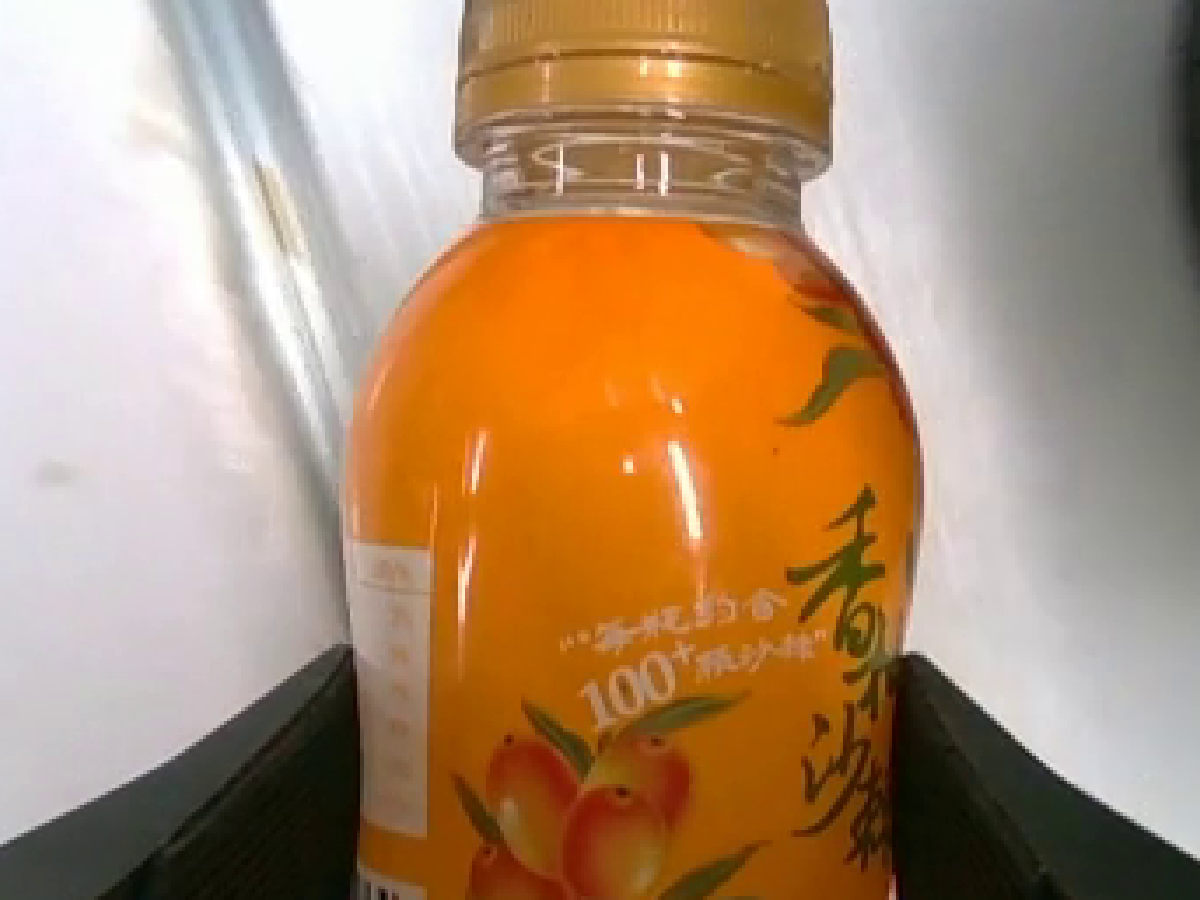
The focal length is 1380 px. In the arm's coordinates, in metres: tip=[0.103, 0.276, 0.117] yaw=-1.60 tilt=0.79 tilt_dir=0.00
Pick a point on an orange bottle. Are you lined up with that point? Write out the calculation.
Orange bottle: at (627, 611)
Where the gripper would land if lowered straight down: (632, 677)
Offset right in the picture ≈ 0.002 m
Offset up in the picture ≈ 0.012 m
Picture right, in the arm's axes = (cos(yaw), sin(yaw)) = (cos(-1.60), sin(-1.60)) = (-0.029, -1.000)
Picture up, in the arm's axes = (-sin(yaw), cos(yaw)) = (1.000, -0.029)
Move = offset right × picture right + offset up × picture up = 0.002 × (-0.029, -1.000) + 0.012 × (1.000, -0.029) = (0.012, -0.002) m
Target = tip + move = (0.103, 0.276) + (0.012, -0.002) = (0.115, 0.274) m
Distance to move = √(0.012² + (-0.002)²) = 0.012 m
Lined up (within 0.02 m)? 0.012 < 0.02, so yes
